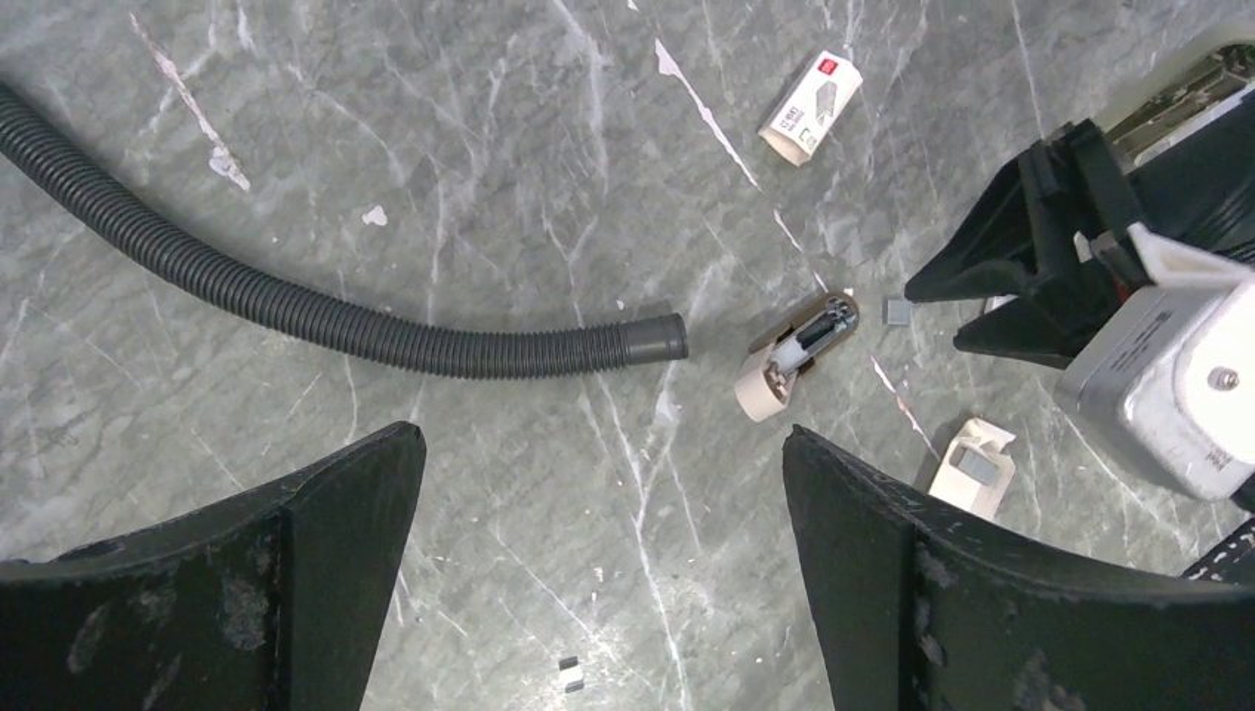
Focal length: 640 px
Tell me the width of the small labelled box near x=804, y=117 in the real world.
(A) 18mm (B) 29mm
(B)
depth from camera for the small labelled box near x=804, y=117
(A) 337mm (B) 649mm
(A)
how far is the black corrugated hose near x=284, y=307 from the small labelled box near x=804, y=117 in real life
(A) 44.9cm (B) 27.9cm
(B)
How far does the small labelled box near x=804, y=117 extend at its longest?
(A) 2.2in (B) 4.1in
(A)
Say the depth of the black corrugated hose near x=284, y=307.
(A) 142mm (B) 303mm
(B)
